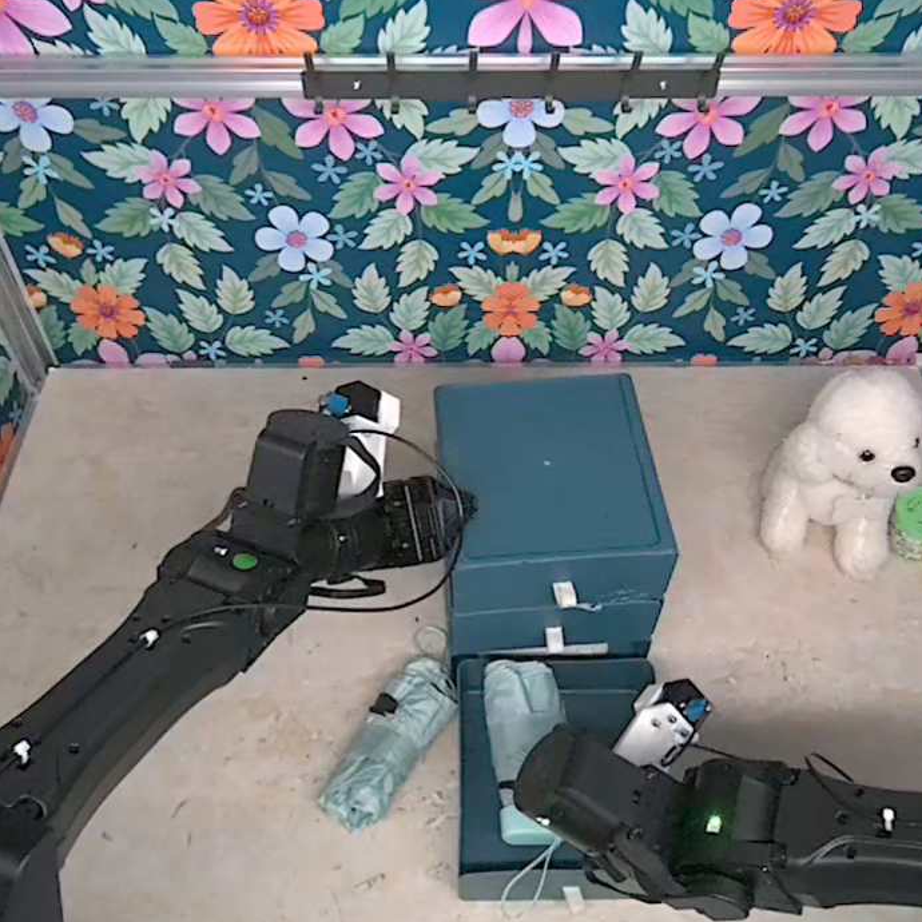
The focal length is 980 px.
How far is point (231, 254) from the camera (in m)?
1.128
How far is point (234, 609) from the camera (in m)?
0.583
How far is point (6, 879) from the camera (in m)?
0.414
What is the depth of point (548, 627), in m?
0.869
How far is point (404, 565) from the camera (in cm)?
74.0
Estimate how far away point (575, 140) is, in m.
1.028
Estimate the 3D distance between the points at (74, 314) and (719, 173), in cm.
78.2
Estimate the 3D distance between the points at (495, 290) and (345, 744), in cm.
55.7
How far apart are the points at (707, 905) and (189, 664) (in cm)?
32.8
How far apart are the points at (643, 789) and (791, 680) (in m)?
0.415
